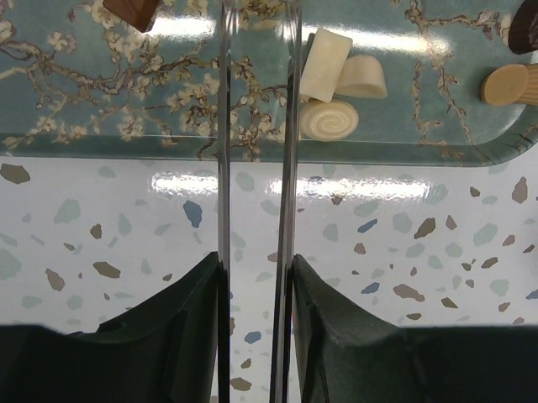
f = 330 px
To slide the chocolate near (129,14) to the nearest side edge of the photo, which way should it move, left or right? Left.
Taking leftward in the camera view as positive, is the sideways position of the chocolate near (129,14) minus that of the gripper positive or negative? Positive.
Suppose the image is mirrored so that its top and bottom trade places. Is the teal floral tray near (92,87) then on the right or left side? Left.
